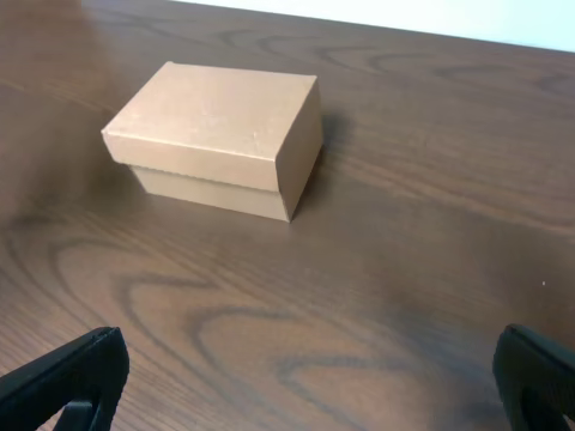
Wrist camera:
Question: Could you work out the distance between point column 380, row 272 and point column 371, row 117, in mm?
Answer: They're about 235 millimeters apart.

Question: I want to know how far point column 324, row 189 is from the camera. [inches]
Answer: I'd say 17.9 inches.

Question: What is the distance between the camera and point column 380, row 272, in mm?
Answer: The camera is 381 millimeters from point column 380, row 272.

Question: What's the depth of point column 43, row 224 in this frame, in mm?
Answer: About 490 millimeters.

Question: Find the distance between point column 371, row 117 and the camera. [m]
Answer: The depth is 0.519 meters.

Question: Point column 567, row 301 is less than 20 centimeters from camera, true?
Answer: No

